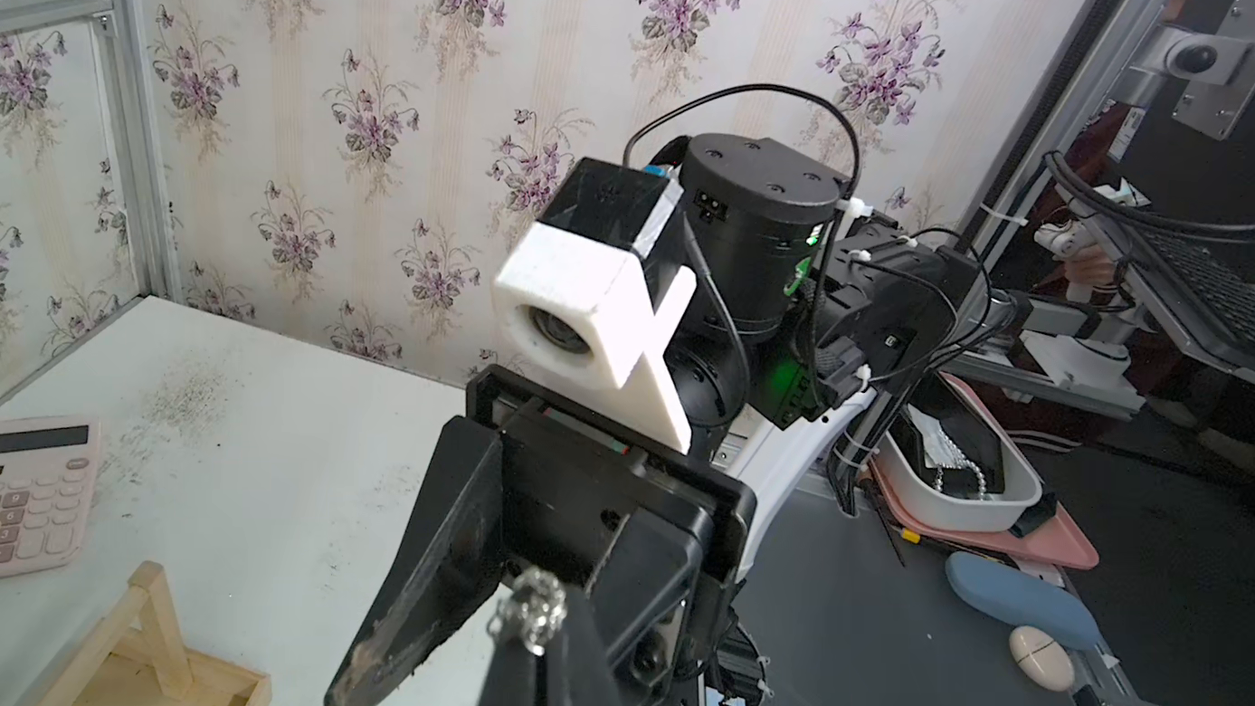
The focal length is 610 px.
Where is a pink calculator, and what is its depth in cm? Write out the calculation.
Location: (27, 466)
Edges: (7, 421), (20, 572)
Apparent size = sqrt((20 - 7)**2 + (572 - 421)**2) = 152 px
Actual size ~ 15.1 cm
Depth = focal length * actual size / apparent size = 610 * 15.1 / 152 = 60.6 cm
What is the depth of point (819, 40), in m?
0.636
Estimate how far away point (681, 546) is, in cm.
16.8
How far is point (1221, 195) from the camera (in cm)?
51.6
